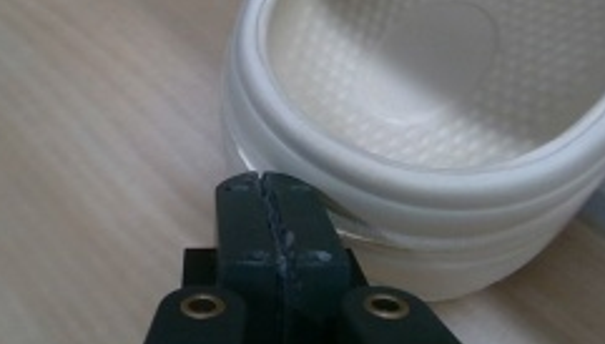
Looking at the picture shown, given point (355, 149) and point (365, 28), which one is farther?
point (365, 28)

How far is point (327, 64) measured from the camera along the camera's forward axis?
0.146 meters

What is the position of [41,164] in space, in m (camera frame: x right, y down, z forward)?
(-0.084, -0.003, 0.165)

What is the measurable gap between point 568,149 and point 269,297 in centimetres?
5.5

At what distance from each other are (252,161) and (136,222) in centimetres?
5.1

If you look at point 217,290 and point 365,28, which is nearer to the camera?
point 217,290

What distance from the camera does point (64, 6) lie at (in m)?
0.199

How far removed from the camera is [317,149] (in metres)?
0.101

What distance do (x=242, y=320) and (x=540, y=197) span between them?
0.057m

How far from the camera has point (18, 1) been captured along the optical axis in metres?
0.201

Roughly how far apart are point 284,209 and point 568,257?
3.71 inches

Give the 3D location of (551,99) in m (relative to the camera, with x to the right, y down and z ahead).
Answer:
(0.052, -0.015, 0.126)

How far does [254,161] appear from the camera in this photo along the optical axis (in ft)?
0.407

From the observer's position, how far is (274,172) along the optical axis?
0.113m

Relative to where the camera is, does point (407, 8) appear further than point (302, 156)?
Yes

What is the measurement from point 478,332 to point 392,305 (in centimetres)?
7.4

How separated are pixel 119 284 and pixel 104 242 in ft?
0.047

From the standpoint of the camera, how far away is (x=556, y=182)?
9.7 centimetres

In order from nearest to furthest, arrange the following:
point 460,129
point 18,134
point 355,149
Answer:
point 355,149
point 460,129
point 18,134

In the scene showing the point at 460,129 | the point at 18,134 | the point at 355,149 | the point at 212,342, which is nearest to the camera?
the point at 212,342

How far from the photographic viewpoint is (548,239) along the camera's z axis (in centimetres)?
14.5

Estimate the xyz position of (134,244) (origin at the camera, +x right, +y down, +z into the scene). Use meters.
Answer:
(-0.049, 0.021, 0.152)

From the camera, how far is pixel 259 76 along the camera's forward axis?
0.112 metres
